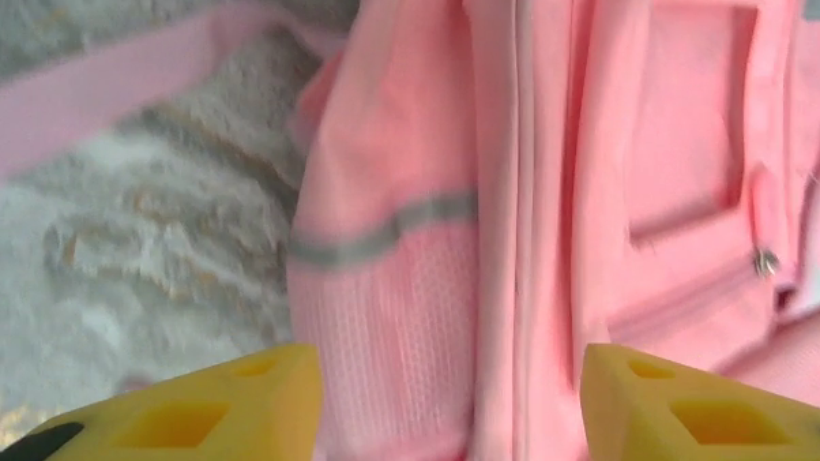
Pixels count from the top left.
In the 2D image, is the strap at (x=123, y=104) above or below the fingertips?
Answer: The strap at (x=123, y=104) appears above the fingertips in the 2D image.
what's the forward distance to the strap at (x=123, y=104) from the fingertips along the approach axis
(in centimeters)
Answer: Something like 11 centimeters.
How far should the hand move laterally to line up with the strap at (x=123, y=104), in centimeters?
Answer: For the strap at (x=123, y=104): 11 centimeters to the left.
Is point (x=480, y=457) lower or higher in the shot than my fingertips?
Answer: Point (x=480, y=457) is lower in the shot.
